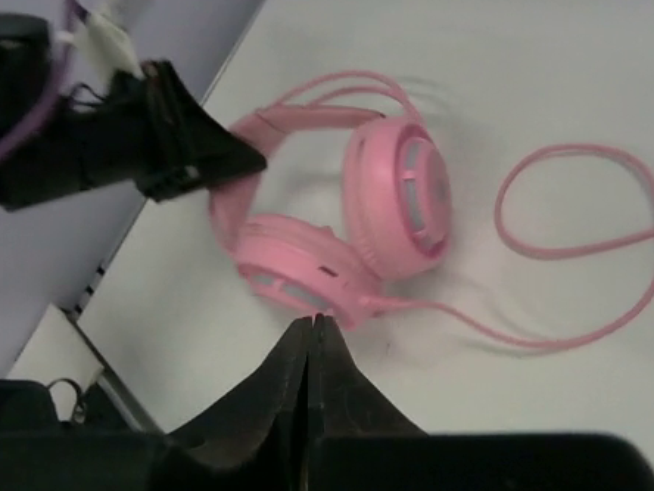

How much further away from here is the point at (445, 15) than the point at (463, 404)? around 6.0 inches
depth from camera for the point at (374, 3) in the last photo around 24.2 inches
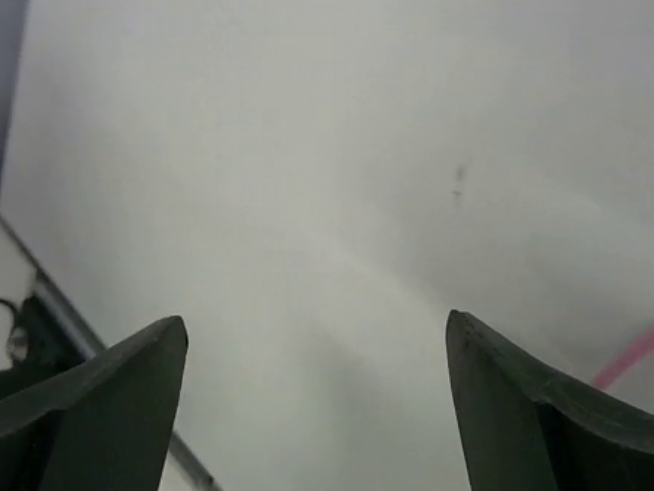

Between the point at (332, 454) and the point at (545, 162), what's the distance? around 5.6 inches
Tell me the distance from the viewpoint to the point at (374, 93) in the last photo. around 8.7 inches
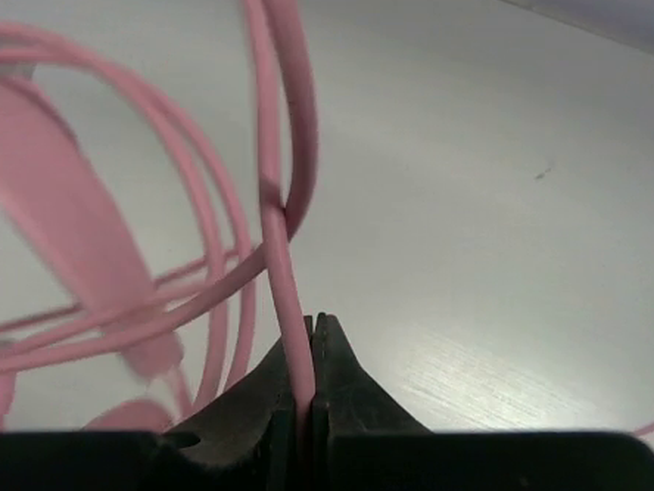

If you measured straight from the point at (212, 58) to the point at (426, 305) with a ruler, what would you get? around 12.9 inches
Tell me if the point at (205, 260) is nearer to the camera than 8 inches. no
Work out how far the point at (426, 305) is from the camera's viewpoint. around 18.8 inches
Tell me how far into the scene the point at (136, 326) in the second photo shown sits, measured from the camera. around 13.7 inches
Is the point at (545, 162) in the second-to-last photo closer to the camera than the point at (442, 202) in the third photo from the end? yes
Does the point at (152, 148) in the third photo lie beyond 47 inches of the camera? no
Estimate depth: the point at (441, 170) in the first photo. around 15.5 inches
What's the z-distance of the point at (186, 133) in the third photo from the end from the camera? around 17.2 inches
